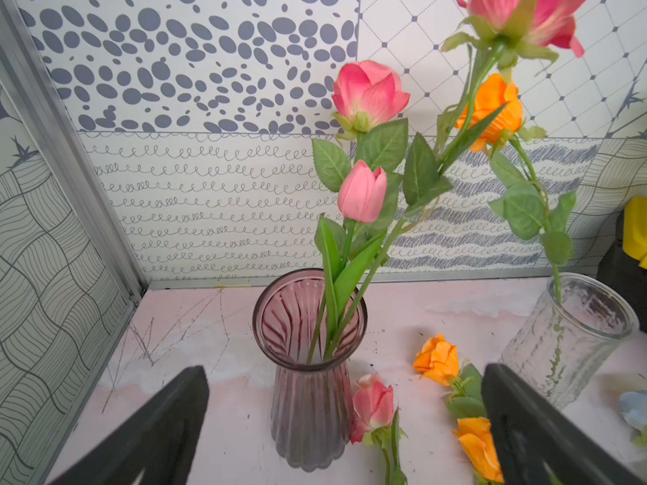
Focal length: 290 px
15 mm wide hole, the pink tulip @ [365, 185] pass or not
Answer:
No
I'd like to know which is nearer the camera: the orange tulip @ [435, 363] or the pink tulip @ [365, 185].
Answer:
The pink tulip
